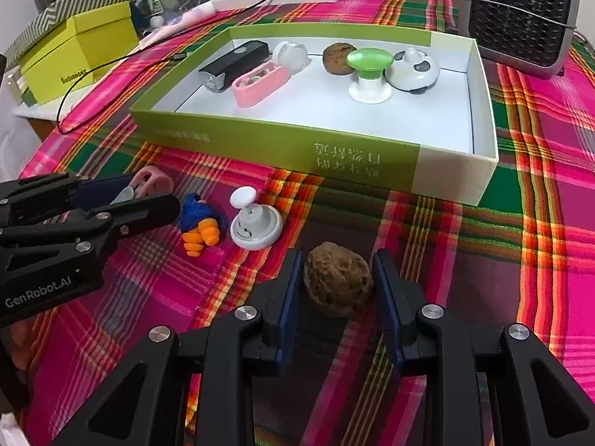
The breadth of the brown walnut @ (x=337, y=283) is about 3 cm.
